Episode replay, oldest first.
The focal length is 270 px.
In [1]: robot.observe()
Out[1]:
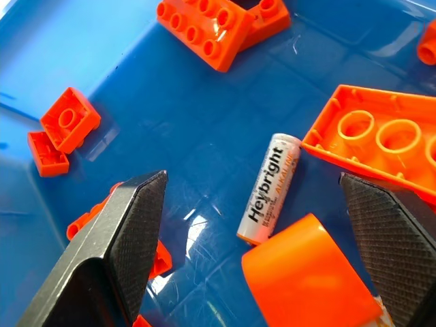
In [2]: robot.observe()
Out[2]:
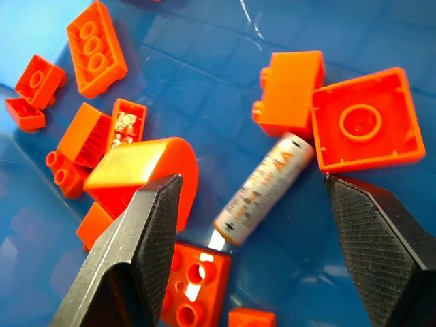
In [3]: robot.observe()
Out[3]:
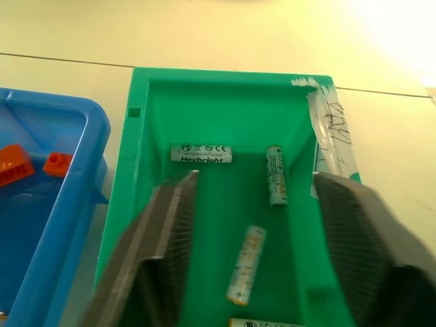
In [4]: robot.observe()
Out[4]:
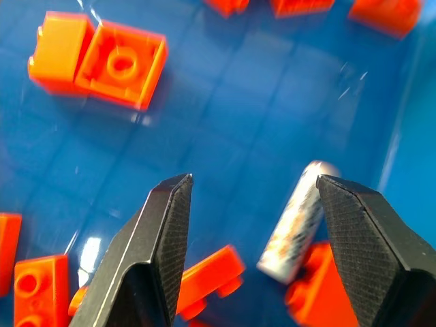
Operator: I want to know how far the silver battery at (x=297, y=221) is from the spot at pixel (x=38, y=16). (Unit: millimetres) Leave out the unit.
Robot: 183
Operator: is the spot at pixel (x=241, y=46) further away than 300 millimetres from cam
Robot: No
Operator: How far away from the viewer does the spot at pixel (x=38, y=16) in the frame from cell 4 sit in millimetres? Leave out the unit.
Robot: 155
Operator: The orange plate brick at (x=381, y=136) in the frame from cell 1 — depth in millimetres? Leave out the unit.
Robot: 103
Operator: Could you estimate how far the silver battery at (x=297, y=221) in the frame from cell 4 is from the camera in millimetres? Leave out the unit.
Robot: 120
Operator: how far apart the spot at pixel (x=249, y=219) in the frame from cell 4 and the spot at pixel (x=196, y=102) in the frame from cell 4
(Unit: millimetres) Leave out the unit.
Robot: 68
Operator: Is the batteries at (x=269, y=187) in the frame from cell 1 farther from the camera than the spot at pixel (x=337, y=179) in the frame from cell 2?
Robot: Yes
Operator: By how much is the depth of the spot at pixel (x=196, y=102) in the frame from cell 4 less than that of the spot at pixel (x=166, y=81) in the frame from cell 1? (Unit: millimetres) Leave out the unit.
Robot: 27
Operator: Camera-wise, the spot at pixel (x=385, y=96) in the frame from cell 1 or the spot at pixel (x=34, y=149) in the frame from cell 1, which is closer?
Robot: spot at pixel (x=385, y=96) in the frame from cell 1
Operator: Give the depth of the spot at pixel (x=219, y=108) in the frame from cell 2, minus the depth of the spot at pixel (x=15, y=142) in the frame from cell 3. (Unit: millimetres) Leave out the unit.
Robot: -47
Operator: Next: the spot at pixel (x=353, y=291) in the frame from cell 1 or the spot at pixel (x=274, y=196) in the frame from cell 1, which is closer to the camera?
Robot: spot at pixel (x=353, y=291) in the frame from cell 1
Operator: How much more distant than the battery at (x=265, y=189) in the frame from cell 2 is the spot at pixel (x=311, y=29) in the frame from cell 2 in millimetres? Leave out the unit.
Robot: 23
